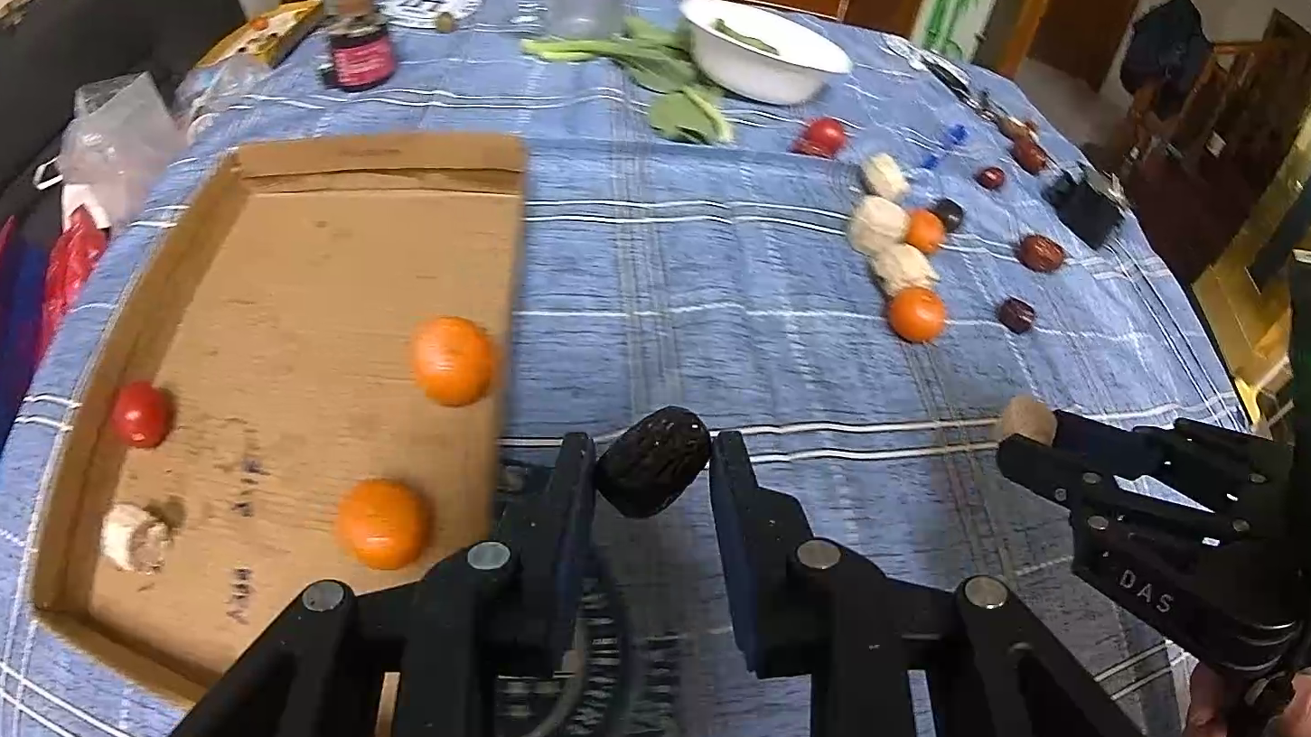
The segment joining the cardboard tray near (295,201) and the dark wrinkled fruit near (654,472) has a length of 31.0 cm.
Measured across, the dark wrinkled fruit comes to 1.8 cm.
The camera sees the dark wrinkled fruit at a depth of 11.4 cm.
